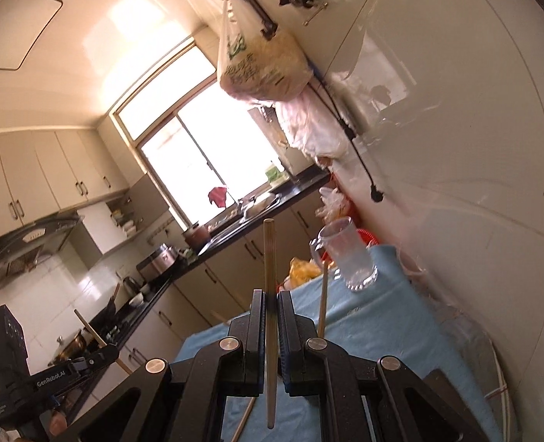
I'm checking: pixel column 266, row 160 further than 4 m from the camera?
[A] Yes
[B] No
B
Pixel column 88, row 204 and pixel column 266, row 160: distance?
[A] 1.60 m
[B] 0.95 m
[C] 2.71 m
A
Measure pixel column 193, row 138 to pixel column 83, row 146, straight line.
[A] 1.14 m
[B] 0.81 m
A
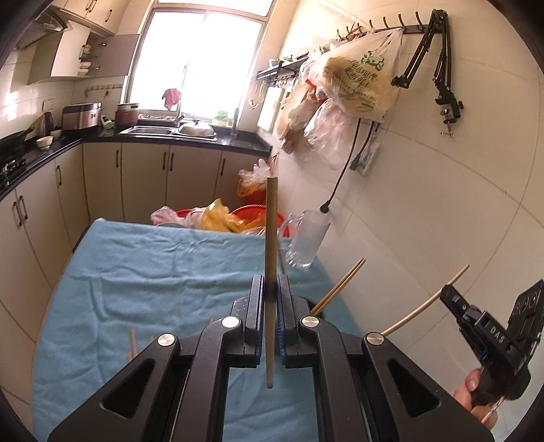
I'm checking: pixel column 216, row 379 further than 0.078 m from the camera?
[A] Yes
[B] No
B
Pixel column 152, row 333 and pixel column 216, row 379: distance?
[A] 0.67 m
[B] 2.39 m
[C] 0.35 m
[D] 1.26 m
C
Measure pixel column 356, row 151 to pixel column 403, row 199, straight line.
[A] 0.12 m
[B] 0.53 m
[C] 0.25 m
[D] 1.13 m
C
